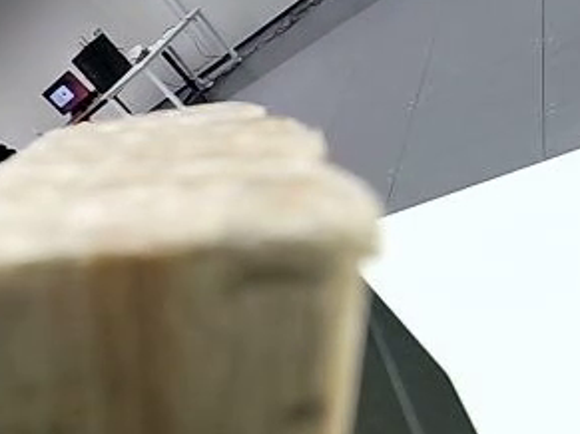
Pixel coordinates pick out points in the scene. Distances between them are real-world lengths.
how far apart pixel (475, 301) and pixel (567, 369)
A rough figure will do. Answer: 7 cm
how far apart pixel (174, 293) and pixel (509, 235)
A rough figure will do. Answer: 39 cm
how far apart pixel (523, 353) and pixel (307, 347)
A rough figure will do. Answer: 31 cm
Say how much deeper pixel (523, 353) sits than pixel (218, 182). A rough figure will do. Answer: 28 cm
I want to know how far pixel (475, 301) is from the camera. A rough figure will do. Answer: 39 cm
